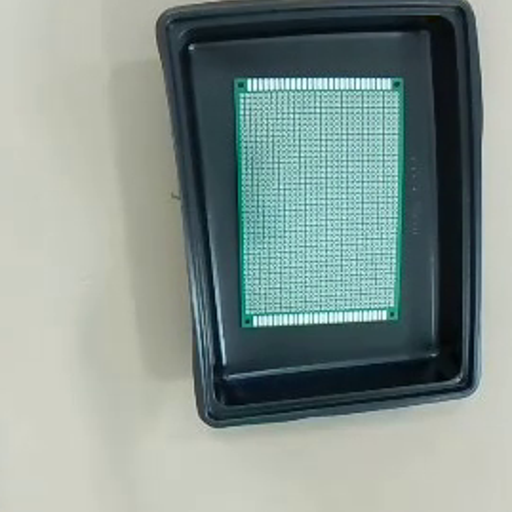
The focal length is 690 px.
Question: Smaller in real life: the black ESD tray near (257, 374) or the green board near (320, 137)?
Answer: The green board.

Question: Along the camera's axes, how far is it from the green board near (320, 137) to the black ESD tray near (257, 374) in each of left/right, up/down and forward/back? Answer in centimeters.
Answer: Left 2.7 cm, down 11.1 cm and forward 3.8 cm.

